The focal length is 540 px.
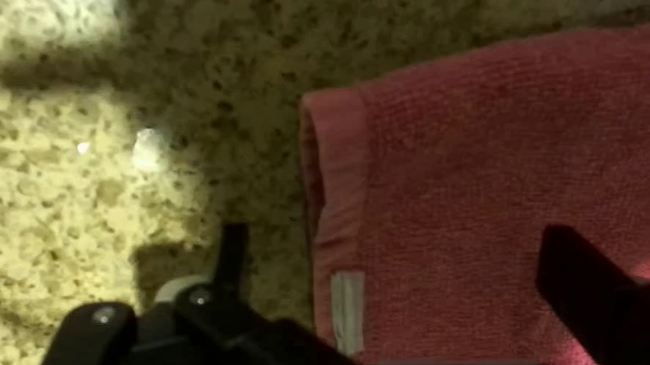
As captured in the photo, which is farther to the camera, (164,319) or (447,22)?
(447,22)

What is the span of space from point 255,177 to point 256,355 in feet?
0.234

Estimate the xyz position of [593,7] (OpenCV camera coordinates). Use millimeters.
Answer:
(76, -50, 157)

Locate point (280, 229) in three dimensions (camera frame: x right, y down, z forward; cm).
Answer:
(-1.3, 1.4, 15.9)

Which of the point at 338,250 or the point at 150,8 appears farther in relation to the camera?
the point at 338,250

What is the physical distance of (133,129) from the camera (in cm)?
14.1

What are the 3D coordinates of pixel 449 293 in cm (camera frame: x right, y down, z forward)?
(3.9, 3.5, 17.0)

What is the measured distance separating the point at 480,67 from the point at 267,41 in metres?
0.055

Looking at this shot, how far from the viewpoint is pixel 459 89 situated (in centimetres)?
14.1

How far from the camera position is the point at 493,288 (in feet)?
0.561

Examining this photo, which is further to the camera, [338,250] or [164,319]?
[338,250]

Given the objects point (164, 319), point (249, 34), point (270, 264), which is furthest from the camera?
point (270, 264)

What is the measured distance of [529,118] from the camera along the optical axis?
14.8cm

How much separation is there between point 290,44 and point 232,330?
7.8cm

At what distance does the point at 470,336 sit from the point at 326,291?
5.1cm

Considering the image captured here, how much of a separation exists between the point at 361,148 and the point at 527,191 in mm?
54

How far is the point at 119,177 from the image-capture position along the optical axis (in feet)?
0.475

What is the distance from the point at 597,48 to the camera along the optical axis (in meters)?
0.146

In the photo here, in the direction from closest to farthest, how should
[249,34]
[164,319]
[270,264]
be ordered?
[164,319] < [249,34] < [270,264]

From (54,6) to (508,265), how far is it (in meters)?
0.146

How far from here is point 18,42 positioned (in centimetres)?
12.9

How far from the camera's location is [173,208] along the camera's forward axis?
0.494 ft

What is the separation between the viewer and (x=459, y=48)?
15.3 centimetres
